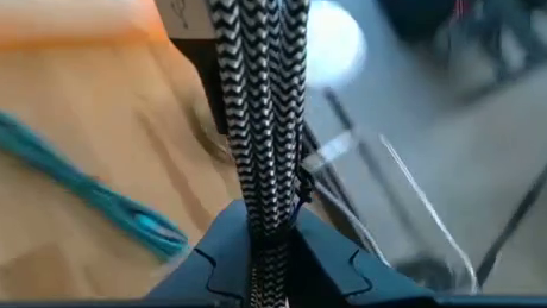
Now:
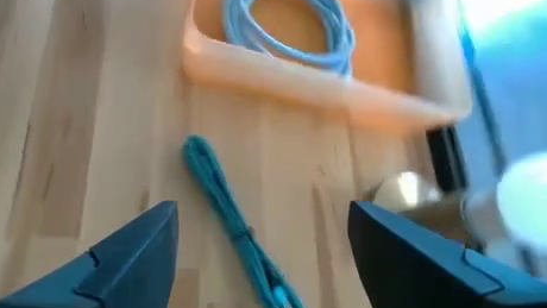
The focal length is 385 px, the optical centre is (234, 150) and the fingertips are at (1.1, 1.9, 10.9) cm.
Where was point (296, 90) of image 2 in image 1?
[76, 23]
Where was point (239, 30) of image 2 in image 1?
out of view
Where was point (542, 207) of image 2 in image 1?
[321, 50]
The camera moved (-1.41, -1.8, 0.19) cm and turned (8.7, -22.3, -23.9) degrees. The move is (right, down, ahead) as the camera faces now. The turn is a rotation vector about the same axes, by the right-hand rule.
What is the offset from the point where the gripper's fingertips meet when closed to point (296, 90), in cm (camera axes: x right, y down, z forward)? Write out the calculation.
Match in image 1: (76, 23)
Lens distortion: small, but the shift is too small to rely on once the turn is undone
Estimated depth ≈ 32.3 cm
Right of the camera = (x − centre x) × depth ÷ focal length = (296 − 234) × 32.3 ÷ 385 = 5.2 cm
Down from the camera = (y − centre y) × depth ÷ focal length = (90 − 150) × 32.3 ÷ 385 = -5.0 cm
From the fingertips = (right, down, depth) − fingertips = (5.2, -5.0, 32.3) − (1.1, 1.9, 10.9) = (4.1, -6.9, 21.4) cm
Between the fingers? no
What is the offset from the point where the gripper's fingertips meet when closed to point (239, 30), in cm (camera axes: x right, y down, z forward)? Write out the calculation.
Match in image 1: out of view, so can't triangulate
Estimated depth ≈ 33.8 cm
Right of the camera = (x − centre x) × depth ÷ focal length = (239 − 234) × 33.8 ÷ 385 = 0.4 cm
Down from the camera = (y − centre y) × depth ÷ focal length = (30 − 150) × 33.8 ÷ 385 = -10.5 cm
From the fingertips = (right, down, depth) − fingertips = (0.4, -10.5, 33.8) − (1.1, 1.9, 10.9) = (-0.7, -12.4, 22.9) cm
Between the fingers? no
